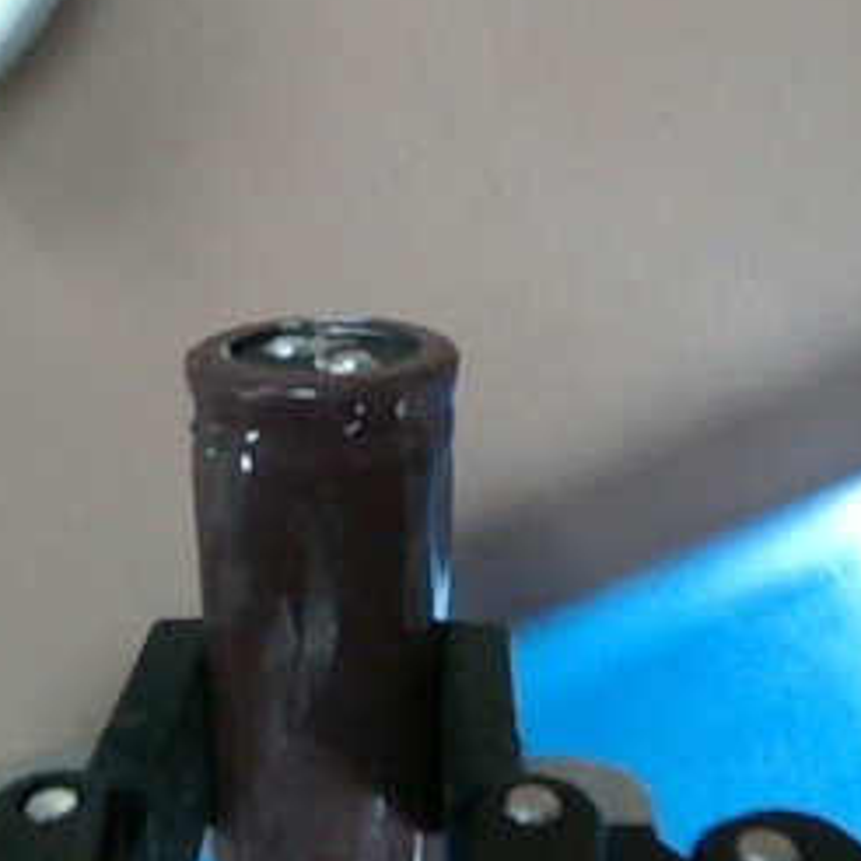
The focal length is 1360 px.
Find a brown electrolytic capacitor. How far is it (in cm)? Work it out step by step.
Location: (323, 652)
Endpoints: (204, 621), (446, 621)
Apparent size = 446 - 204 = 242 px
True size ≈ 2.6 cm
Distance = focal length × true size / apparent size = 1360 × 2.6 / 242 = 14.6 cm
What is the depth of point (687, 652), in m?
0.293
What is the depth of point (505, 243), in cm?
28.0
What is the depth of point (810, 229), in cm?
28.0
